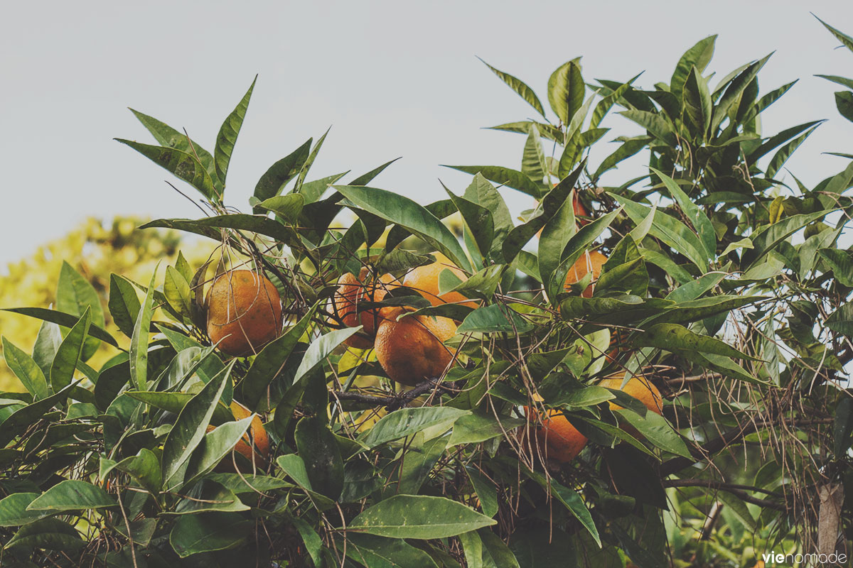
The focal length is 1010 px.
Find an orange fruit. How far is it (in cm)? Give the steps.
Pixel: (243, 312)
Opposite edges: (242, 356), (244, 270)
Apparent size = sqrt((244 - 242)^2 + (356 - 270)^2) = 86 px
True size: about 8.2 cm
Depth = focal length * true size / apparent size = 1010 * 8.2 / 86 = 96.3 cm
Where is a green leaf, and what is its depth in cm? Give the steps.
Pixel: (418, 519)
Opposite edges: (350, 522), (491, 519)
Apparent size = sqrt((491 - 350)^2 + (522 - 519)^2) = 141 px
True size: about 11.4 cm
Depth = focal length * true size / apparent size = 1010 * 11.4 / 141 = 81.7 cm
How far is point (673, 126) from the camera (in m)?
1.26
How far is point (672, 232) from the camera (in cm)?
101.0
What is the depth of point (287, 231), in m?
0.93
